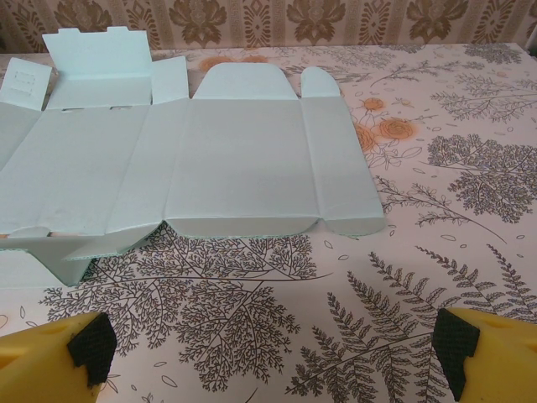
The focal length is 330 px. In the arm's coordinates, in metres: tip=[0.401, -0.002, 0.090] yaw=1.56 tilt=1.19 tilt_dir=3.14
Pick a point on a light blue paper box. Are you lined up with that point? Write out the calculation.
Light blue paper box: at (122, 155)
Where the gripper would land if it went straight down: (279, 392)
Gap right in the picture ≈ -0.121 m
Gap up in the picture ≈ 0.170 m
Picture right, in the arm's axes = (cos(yaw), sin(yaw)) = (cos(1.56), sin(1.56)) = (0.011, 1.000)
Picture up, in the arm's axes = (-sin(yaw), cos(yaw)) = (-1.000, 0.011)
Move = gap right × picture right + gap up × picture up = -0.121 × (0.011, 1.000) + 0.170 × (-1.000, 0.011) = (-0.171, -0.119) m
Goal = tip + move = (0.401, -0.002) + (-0.171, -0.119) = (0.230, -0.121) m
Length of the move = √((-0.171)² + (-0.119)²) = 0.208 m
Lined up (within 0.02 m)? 0.208 ≥ 0.02, so no
